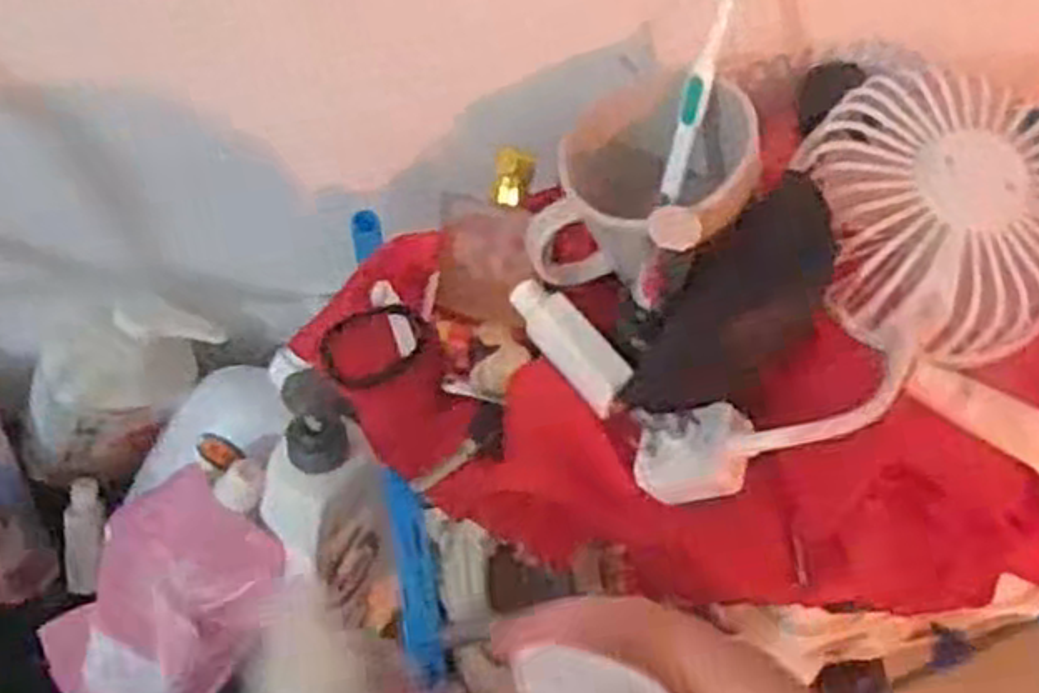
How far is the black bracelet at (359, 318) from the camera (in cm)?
59.4
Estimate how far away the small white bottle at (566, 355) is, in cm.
56.3
